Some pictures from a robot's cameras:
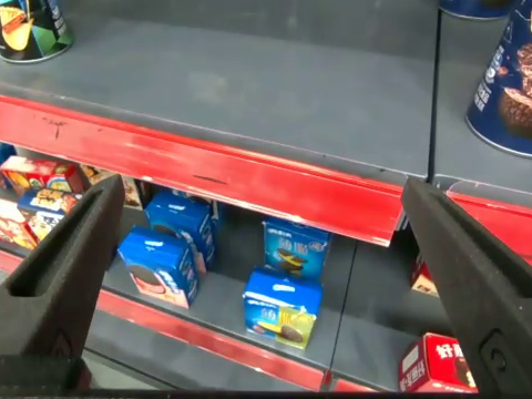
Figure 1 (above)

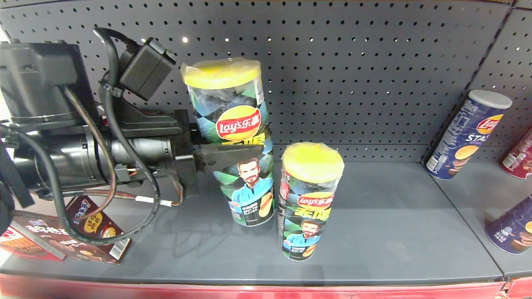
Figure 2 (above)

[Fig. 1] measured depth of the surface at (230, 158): 25.0 cm
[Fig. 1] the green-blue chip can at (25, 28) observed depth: 29.1 cm
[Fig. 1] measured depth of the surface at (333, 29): 34.3 cm
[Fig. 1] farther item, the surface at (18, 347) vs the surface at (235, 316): the surface at (235, 316)
